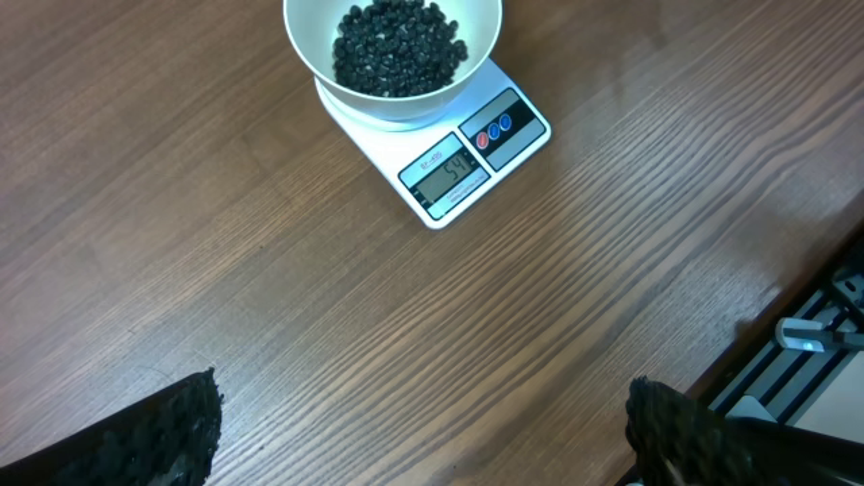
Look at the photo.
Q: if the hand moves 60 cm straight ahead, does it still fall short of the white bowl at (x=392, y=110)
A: No.
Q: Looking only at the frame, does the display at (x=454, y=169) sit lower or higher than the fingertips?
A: Higher.
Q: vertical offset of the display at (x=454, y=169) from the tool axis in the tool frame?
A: 1.6 in down.
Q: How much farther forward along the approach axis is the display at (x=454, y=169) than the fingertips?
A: 12.3 in.
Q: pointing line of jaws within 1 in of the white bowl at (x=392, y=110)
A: No.
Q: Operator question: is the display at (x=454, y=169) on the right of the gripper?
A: Yes.
